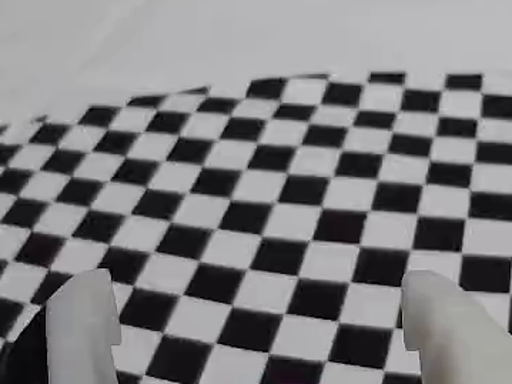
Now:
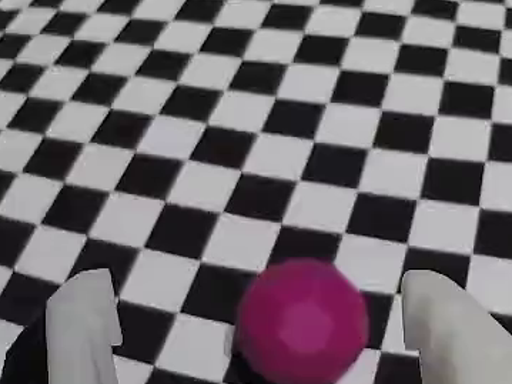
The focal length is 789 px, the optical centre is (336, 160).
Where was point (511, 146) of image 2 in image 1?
[479, 277]
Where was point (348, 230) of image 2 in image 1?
[330, 359]
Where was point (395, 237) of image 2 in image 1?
[373, 365]
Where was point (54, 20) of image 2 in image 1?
[54, 158]
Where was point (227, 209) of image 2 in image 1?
[220, 340]
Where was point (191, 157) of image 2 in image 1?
[186, 293]
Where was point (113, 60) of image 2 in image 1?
[110, 199]
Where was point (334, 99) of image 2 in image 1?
[316, 237]
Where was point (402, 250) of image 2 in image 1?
[379, 376]
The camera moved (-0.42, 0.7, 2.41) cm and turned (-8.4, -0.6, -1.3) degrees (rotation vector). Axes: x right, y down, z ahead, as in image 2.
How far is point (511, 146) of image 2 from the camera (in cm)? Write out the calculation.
Same point in image 1: (479, 277)
Lens distortion: small
With the camera's turn undone = (479, 277) rotated by (8.4, 0.6, 1.3) degrees = (485, 164)
Shift in x = 485 − 511 = -26 px
Pixels from centre = 485 − 336 = 149 px
Depth = (focal length × move right − pixels from centre × move ahead) ÷ shift = (789 × (-0.42) − 149 × 2.41) ÷ (-26) = (-331.38 − 359.09) ÷ (-26) = -690.47 ÷ (-26) = 26.6 cm
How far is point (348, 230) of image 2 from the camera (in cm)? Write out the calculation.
Same point in image 1: (330, 359)
Lens distortion: too large to triangulate
Depth by eye ≈ 24.3 cm
